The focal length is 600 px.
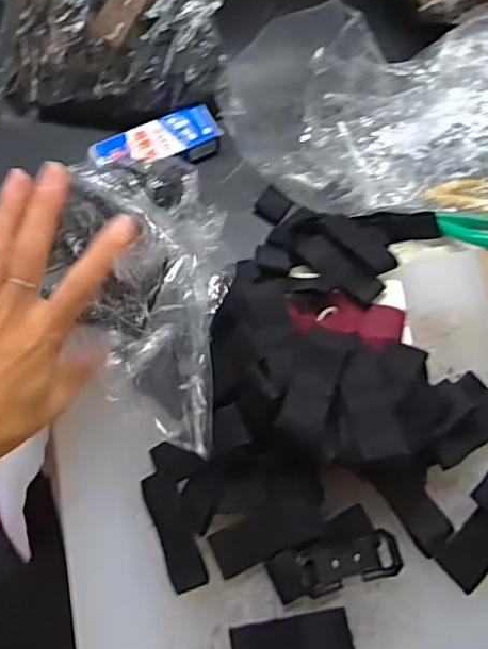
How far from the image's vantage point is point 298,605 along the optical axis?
37.0 cm

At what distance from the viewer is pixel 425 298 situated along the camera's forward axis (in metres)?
0.446

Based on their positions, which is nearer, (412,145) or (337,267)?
(337,267)

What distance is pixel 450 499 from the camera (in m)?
0.389

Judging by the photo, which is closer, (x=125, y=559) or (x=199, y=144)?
(x=125, y=559)

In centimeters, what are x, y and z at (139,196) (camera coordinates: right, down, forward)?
(-6.9, -8.5, 38.4)

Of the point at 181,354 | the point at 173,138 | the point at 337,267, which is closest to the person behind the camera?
the point at 181,354

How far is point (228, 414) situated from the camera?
14.24 inches

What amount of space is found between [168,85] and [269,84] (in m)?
0.089

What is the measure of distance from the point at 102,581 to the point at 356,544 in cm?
15.0

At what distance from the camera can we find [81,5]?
445mm

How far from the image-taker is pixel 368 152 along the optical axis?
0.514m

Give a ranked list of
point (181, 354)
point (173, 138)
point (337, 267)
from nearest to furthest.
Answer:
1. point (181, 354)
2. point (337, 267)
3. point (173, 138)

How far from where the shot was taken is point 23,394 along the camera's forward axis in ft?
1.033

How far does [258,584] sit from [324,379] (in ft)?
0.411

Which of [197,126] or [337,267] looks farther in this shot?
[197,126]

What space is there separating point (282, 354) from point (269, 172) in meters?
0.220

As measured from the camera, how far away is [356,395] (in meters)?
0.353

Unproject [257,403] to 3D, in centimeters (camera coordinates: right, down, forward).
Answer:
(0.7, 4.4, 35.2)

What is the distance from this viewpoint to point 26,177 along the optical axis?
31.1 centimetres

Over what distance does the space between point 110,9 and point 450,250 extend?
327mm

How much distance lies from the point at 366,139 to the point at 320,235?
122 millimetres

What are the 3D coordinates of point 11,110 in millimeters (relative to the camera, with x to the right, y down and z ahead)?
(-215, -198, 525)
